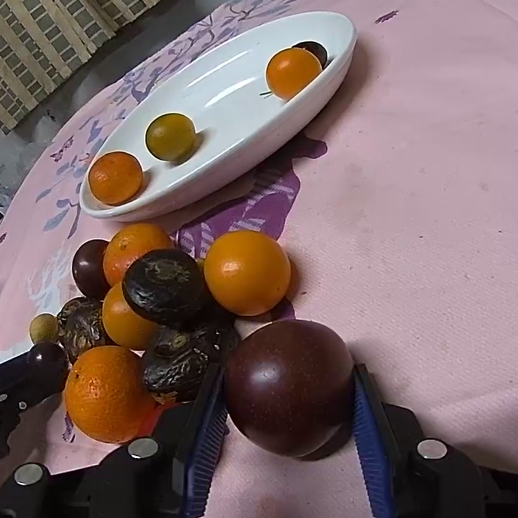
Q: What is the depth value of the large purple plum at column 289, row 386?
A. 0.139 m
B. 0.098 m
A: B.
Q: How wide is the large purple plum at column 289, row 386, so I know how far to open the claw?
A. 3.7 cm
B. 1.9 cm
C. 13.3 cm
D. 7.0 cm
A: A.
